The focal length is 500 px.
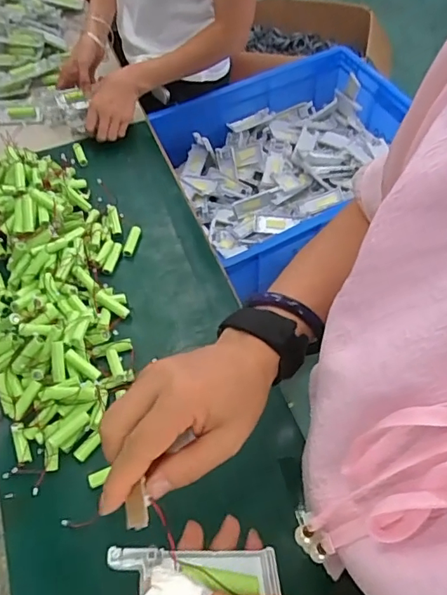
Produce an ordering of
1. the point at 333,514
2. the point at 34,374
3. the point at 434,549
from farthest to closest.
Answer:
the point at 34,374 > the point at 333,514 > the point at 434,549

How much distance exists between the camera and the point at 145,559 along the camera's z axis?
30.0 centimetres

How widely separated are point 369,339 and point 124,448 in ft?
0.508

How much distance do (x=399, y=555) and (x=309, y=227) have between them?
62.9cm

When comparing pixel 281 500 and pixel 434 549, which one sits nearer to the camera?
pixel 434 549

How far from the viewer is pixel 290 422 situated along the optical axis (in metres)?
0.558

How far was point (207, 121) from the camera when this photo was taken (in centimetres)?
102.8

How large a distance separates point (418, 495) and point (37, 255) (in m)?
0.596

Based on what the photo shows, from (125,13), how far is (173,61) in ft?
0.638

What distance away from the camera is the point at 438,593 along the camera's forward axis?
215mm

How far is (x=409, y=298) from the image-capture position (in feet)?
0.831

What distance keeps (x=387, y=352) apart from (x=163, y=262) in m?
0.507

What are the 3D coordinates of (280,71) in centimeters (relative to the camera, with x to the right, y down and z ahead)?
(12.2, -47.1, 101.6)

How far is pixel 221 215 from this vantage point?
993mm

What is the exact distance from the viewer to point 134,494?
0.969 ft

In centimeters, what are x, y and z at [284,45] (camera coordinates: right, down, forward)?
(23.7, -96.0, 186.0)

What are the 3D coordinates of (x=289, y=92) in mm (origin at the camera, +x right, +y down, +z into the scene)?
(144, -443, 1053)

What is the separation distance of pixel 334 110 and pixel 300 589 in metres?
0.939

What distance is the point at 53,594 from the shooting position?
0.503m

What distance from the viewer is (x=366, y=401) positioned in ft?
0.872

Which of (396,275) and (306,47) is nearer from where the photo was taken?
(396,275)

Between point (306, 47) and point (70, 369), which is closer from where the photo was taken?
point (70, 369)

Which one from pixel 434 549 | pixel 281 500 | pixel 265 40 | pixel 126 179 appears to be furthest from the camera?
pixel 265 40
